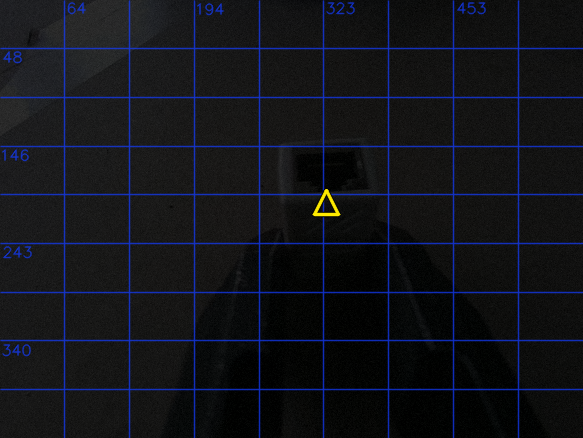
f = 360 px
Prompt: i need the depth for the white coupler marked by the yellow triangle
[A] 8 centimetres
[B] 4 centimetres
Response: [A]

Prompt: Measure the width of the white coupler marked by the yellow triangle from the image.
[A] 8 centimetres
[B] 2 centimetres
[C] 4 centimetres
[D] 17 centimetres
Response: [B]

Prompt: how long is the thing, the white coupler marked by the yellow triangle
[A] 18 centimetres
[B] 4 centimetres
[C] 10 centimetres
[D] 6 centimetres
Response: [B]

